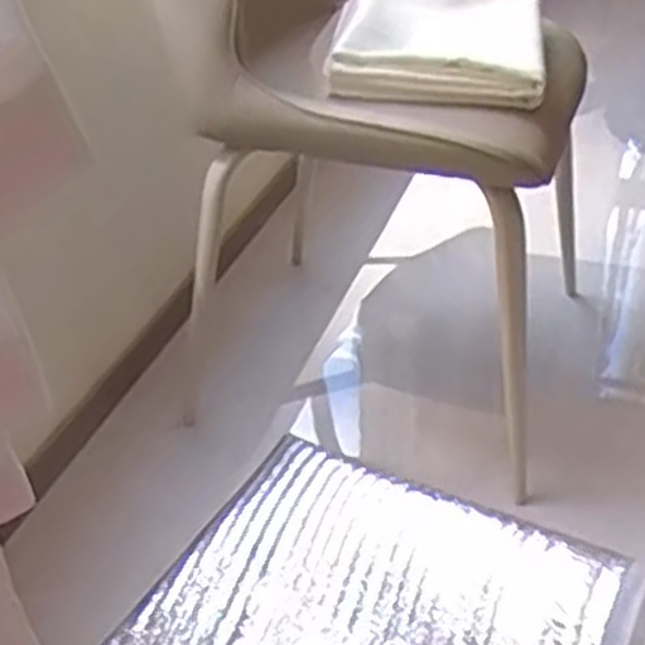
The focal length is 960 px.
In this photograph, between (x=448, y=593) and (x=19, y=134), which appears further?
(x=448, y=593)

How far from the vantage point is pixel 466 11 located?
4.082 feet

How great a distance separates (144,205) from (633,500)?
2.475 feet

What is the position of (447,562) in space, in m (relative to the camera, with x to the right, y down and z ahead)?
(0.123, 0.236, 0.940)

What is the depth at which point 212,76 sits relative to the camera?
1.165m

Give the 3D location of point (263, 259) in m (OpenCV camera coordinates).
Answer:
(-0.106, -0.113, 1.727)

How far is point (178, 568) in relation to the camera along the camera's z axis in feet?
3.465

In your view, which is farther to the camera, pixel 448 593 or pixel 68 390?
pixel 68 390

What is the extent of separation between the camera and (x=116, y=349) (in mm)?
1409

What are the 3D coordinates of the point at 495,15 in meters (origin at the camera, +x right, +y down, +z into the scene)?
(0.223, -0.396, 1.240)

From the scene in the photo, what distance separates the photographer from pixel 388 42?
116.2cm

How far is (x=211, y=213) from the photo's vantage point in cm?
121.4

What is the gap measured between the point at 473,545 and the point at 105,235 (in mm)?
656

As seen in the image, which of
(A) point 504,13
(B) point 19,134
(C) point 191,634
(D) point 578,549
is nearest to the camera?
(B) point 19,134

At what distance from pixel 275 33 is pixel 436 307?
3.399 feet

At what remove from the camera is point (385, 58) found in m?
1.092

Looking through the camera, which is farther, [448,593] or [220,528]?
[220,528]

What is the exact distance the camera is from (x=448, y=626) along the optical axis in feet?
3.013

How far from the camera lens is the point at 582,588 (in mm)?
870

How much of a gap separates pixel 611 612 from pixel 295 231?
3.355ft

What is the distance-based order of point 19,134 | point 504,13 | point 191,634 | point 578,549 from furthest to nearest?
point 504,13, point 191,634, point 578,549, point 19,134

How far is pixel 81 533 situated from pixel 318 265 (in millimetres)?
694

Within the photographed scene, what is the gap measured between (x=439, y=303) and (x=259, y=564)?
131.8 cm
